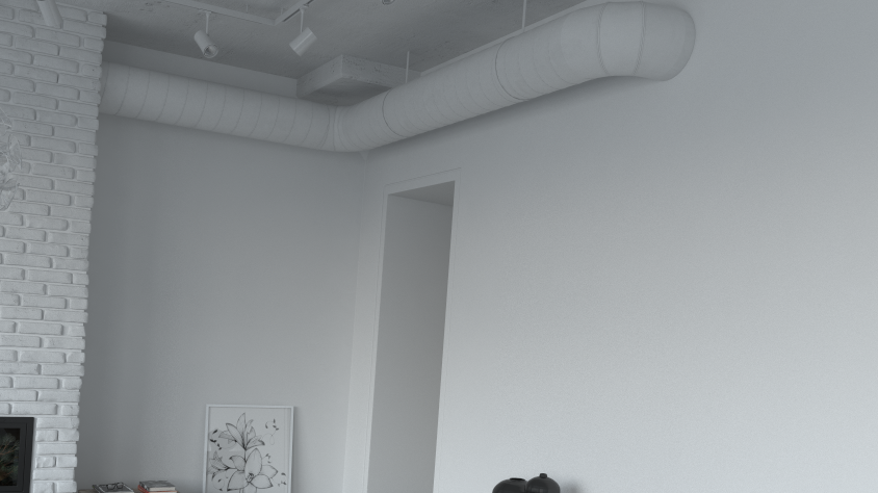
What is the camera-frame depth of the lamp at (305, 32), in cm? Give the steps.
Edge pixels: (307, 4), (293, 51)
Physical size across the line of sight: about 25.9 cm
Size in pixels = sqrt((307 - 293)^2 + (51 - 4)^2) = 49 px
Focal length: about 920 px
Distance = focal length * physical size / size in pixels = 920 * 25.9 / 49 = 486.3 cm
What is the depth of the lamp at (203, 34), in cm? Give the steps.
Edge pixels: (205, 11), (216, 56)
Physical size across the line of sight: about 24.8 cm
Size in pixels = sqrt((216 - 205)^2 + (56 - 11)^2) = 46 px
Distance = focal length * physical size / size in pixels = 920 * 24.8 / 46 = 496.0 cm
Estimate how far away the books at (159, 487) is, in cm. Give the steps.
Edge pixels: (138, 487), (174, 485)
Physical size across the line of sight: about 23.0 cm
Size in pixels = sqrt((174 - 138)^2 + (487 - 485)^2) = 36 px
Distance = focal length * physical size / size in pixels = 920 * 23.0 / 36 = 587.8 cm
